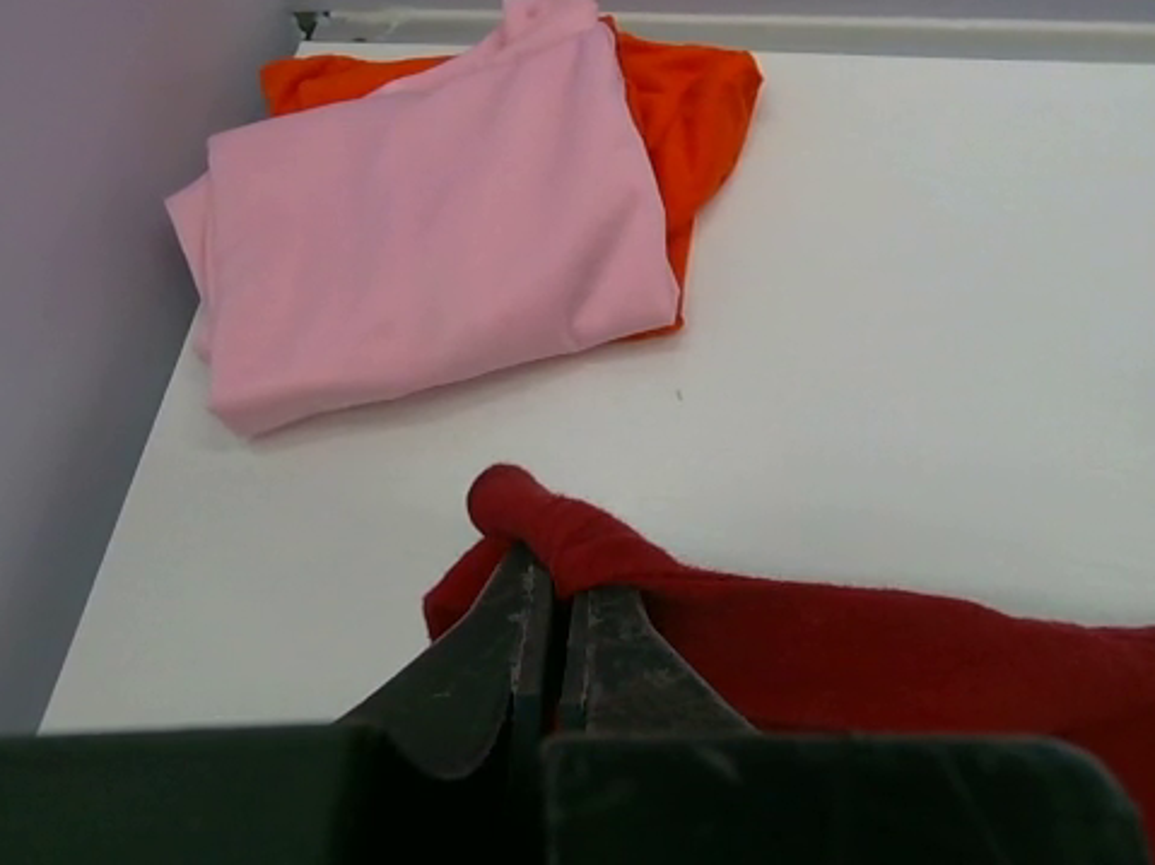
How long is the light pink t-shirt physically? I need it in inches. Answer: Roughly 9.6 inches
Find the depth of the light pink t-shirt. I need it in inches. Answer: Roughly 18.3 inches
